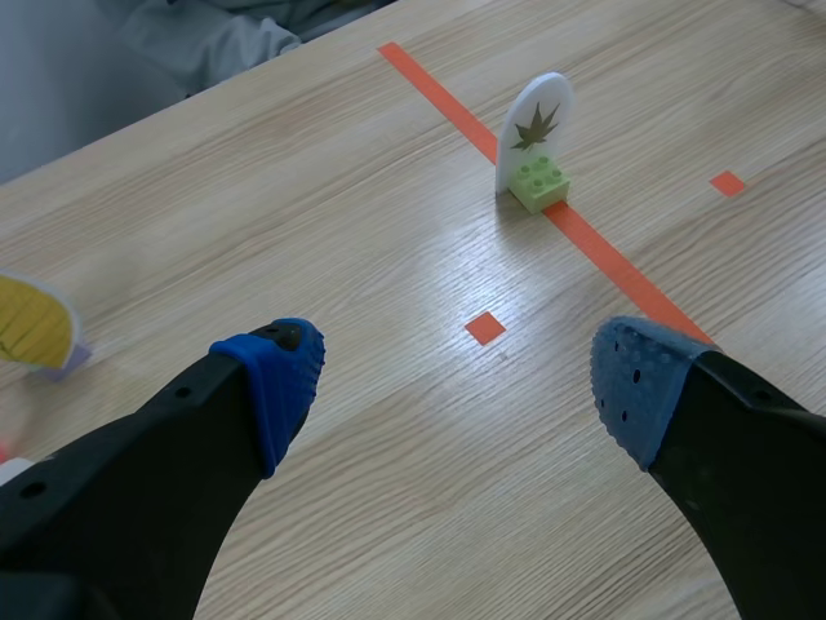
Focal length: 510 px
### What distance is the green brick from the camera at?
~368 millimeters

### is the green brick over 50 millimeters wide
nope

